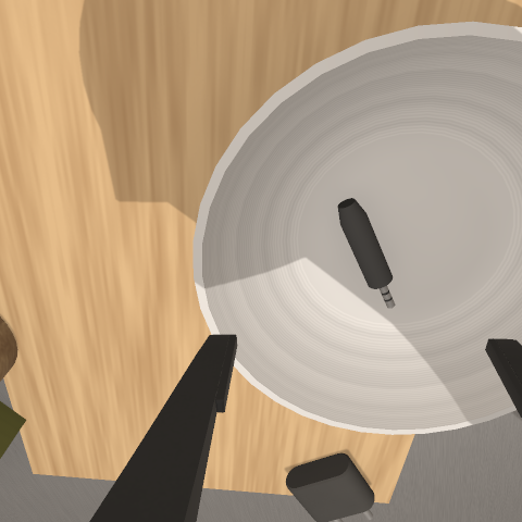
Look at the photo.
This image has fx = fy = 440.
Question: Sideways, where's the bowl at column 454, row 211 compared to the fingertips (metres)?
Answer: Something like 0.042 m to the right.

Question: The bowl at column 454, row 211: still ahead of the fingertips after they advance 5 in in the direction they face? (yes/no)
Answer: no

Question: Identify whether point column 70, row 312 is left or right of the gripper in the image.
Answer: The answer is left.

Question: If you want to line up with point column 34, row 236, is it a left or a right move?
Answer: Left.

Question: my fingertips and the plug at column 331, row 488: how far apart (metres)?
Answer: 0.157 m in a straight line.

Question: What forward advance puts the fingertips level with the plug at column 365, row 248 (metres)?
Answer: Around 0.053 m forward.

